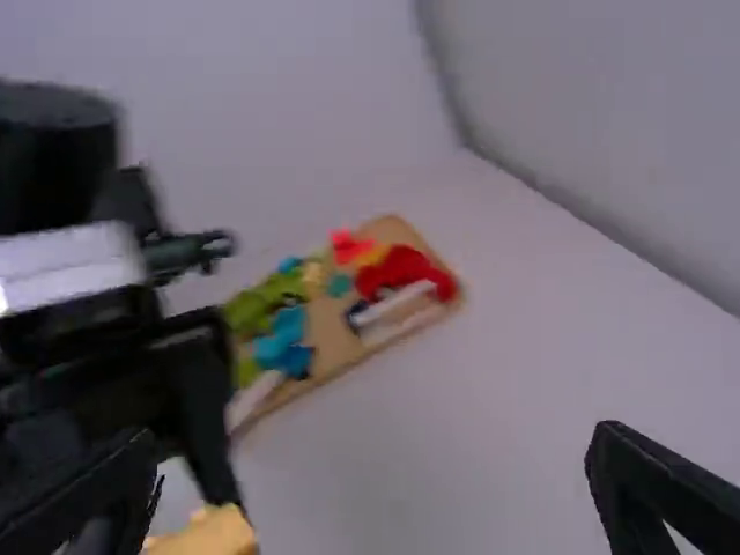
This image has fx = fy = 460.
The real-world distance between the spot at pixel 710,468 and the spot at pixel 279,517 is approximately 13.6 inches.
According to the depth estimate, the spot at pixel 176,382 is 6.9 inches from the camera.
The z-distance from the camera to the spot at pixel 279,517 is 16.3 inches.
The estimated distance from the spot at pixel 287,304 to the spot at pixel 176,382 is 18.8 inches.
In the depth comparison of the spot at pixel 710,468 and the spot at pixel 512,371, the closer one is the spot at pixel 710,468.
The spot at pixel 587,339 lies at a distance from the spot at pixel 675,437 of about 4.5 inches.
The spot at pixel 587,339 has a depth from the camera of 16.7 inches.
